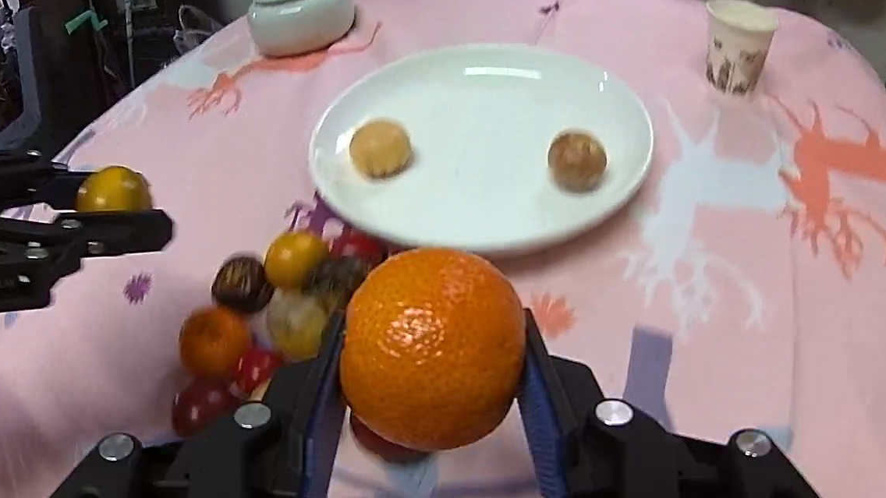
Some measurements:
If the red tomato at <200, 402> tows the paper cup behind it, which way is the pair heading in the image, right or left?

left

From the camera's viewpoint, would 'go right of the orange fruit at <430, 367>' be a good hint for finding the red tomato at <200, 402>?

no

If the orange fruit at <430, 367> were turned to face the paper cup, would it be facing to the right or left in the photo?

right

If the paper cup and the orange fruit at <430, 367> were slid sideways until both sat on one line of sight from the camera, which would block the view of the other, the orange fruit at <430, 367> or the paper cup?

the orange fruit

Cutting a taut straight cable from the camera to each object, which object, the paper cup or the red tomato at <200, 402>, gets the longer cable?

the paper cup

After applying np.flipud to the image, which would appear higher, the red tomato at <200, 402> or the paper cup?

the red tomato

